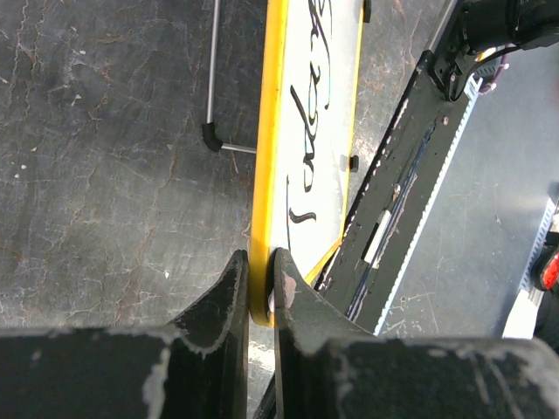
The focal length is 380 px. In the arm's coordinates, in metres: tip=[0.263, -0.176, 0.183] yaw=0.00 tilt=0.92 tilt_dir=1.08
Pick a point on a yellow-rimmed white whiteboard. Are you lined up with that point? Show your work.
Yellow-rimmed white whiteboard: at (313, 19)
Where the gripper would land if lowered vertically: (146, 215)
Offset right in the image ≈ 0.034 m
Offset up in the image ≈ 0.100 m
Image right, in the arm's axes = (cos(yaw), sin(yaw)) = (cos(0.00), sin(0.00)) = (1.000, 0.000)
Image up, in the arm's axes = (-sin(yaw), cos(yaw)) = (0.000, 1.000)
Move = offset right × image right + offset up × image up = 0.034 × (1.000, 0.000) + 0.100 × (0.000, 1.000) = (0.034, 0.100) m
Target = tip + move = (0.263, -0.176) + (0.034, 0.100) = (0.297, -0.076) m
Distance to move = √(0.034² + 0.100²) = 0.106 m
Lined up (within 0.02 m)? 0.106 ≥ 0.02, so no
